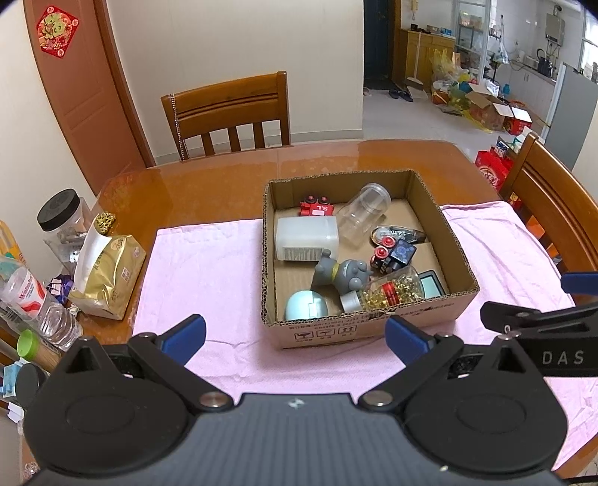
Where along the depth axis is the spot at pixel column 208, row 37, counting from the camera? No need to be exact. Approximately 139 centimetres.
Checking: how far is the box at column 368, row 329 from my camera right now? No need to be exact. Approximately 30 centimetres.
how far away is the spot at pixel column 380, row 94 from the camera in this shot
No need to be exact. Approximately 288 centimetres.
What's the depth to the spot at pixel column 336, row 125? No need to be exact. Approximately 205 centimetres.
